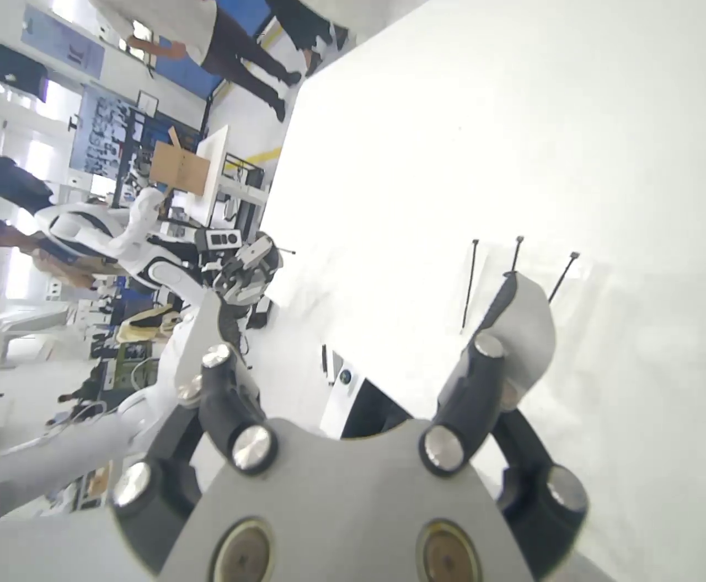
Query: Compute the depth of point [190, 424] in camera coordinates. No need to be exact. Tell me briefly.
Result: It's about 7 cm away.
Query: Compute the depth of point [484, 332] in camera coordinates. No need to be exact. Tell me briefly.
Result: It's about 8 cm away.
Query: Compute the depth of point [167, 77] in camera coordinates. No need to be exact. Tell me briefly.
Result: It's about 347 cm away.
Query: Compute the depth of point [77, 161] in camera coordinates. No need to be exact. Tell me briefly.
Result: It's about 322 cm away.
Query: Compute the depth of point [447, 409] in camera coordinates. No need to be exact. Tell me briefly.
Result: It's about 7 cm away.
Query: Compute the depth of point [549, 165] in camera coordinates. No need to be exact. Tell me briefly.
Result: It's about 24 cm away.
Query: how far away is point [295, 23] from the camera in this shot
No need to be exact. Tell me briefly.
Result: Somewhere near 160 cm.
